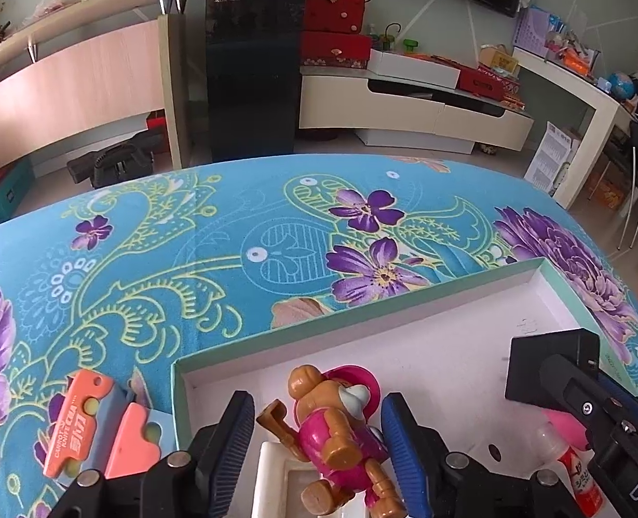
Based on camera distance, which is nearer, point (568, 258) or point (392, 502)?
point (392, 502)

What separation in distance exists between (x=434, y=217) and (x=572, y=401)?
0.214m

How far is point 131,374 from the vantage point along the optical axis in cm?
15.9

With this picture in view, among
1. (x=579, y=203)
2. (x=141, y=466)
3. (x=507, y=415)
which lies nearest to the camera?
(x=141, y=466)

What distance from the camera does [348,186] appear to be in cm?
30.1

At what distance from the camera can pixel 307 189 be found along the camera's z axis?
0.290 m

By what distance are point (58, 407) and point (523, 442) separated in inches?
11.59

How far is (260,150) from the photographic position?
117.7cm

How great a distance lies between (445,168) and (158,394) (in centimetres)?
36.6

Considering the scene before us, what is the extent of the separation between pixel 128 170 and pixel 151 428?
107.4 cm

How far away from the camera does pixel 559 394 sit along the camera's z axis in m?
0.105

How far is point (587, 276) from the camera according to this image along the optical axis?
0.265 metres

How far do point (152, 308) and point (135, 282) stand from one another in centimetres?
2.9

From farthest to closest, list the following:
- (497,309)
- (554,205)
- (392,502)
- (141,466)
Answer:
(554,205)
(497,309)
(141,466)
(392,502)

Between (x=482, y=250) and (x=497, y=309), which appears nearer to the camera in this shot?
(x=497, y=309)

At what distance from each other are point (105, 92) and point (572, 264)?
1458 millimetres

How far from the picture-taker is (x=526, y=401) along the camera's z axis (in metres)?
0.126

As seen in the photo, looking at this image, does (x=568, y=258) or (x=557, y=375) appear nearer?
(x=557, y=375)

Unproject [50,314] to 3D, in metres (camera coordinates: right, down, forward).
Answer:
(-0.203, 0.031, 0.175)

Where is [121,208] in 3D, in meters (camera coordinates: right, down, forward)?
(-0.181, -0.055, 0.255)

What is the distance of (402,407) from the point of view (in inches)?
3.72

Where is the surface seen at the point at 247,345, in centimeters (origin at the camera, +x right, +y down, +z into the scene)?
(-3.6, 4.3, 15.4)

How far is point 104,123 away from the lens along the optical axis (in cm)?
102.5
